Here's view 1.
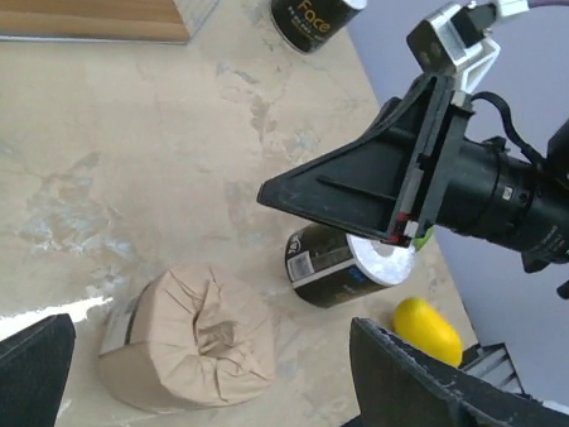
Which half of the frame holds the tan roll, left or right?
Left.

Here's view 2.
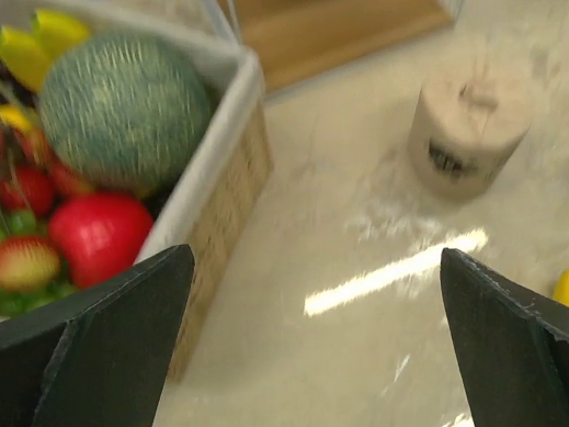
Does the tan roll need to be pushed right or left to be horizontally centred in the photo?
Left.

